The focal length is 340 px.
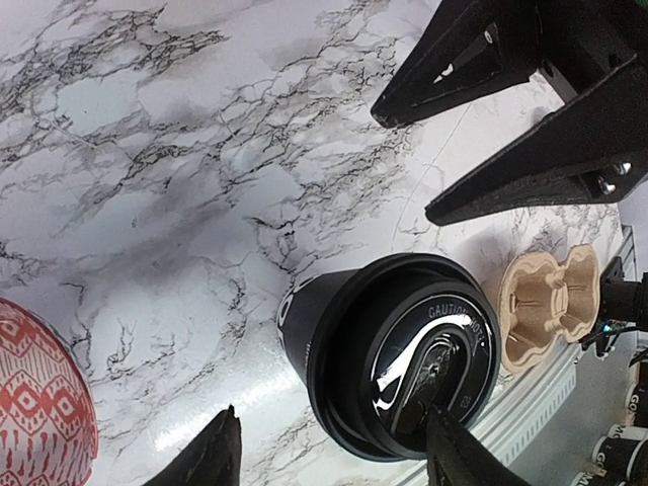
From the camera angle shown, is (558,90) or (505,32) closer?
(505,32)

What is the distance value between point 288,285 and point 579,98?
0.625 ft

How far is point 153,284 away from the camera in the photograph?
18.7 cm

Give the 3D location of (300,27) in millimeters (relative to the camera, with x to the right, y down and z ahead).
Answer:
(-23, -172, 227)

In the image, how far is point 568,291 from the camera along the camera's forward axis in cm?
34.9

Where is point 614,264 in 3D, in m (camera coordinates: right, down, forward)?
(0.474, 0.025, 0.436)

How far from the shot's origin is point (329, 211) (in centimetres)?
23.4

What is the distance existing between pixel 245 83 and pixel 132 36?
0.301ft

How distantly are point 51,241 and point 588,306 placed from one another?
51.6 centimetres

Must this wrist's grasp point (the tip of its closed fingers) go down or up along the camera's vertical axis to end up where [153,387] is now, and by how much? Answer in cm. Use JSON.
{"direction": "down", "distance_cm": 3.3}

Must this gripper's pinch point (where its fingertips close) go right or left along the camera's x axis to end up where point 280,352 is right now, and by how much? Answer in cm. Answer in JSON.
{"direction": "left", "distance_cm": 3.4}

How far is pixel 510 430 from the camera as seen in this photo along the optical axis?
1.057 feet

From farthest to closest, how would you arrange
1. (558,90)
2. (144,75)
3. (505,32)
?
(144,75), (558,90), (505,32)

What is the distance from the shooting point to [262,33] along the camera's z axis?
0.215 m

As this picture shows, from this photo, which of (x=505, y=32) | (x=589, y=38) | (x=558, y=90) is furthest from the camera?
(x=558, y=90)

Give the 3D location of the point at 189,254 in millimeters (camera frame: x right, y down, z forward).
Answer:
(-85, 3, 196)

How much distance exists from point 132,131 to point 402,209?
20.0cm

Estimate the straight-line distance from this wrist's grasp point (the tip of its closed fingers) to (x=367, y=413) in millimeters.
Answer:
14

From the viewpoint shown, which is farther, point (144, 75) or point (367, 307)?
point (144, 75)

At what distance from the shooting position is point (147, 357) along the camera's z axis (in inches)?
7.21

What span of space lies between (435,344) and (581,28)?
0.118 meters

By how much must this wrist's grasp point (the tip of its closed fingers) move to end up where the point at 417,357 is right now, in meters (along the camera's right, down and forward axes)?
(0.029, -0.016, 0.018)

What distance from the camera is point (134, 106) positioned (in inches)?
7.12

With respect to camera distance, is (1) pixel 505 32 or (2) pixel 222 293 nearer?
(1) pixel 505 32

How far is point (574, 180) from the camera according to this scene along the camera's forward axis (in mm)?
94

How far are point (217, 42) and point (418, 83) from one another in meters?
0.171

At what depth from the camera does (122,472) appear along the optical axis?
0.169 m
